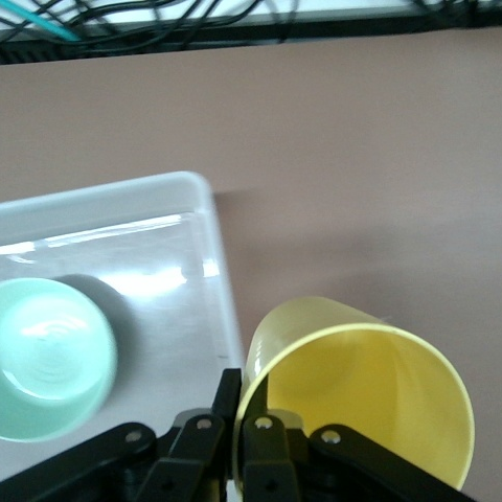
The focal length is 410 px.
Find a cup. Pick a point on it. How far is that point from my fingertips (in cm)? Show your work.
Where the fingertips would meet: at (243, 408), depth ≈ 16.4 cm
Cup: at (29, 349), depth ≈ 34.1 cm
Ahead = object depth - fingertip depth = 34.1 - 16.4 = 17.7 cm
Right of the fingertips ≈ -19.3 cm
Down from the fingertips ≈ 1.8 cm
Total distance = sqrt(ahead^2 + right^2 + down^2) = sqrt(17.7^2 + (-19.3)^2 + 1.8^2) = 26.2 cm
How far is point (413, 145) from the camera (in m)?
0.383
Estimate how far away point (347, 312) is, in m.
0.155
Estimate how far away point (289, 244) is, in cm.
36.7
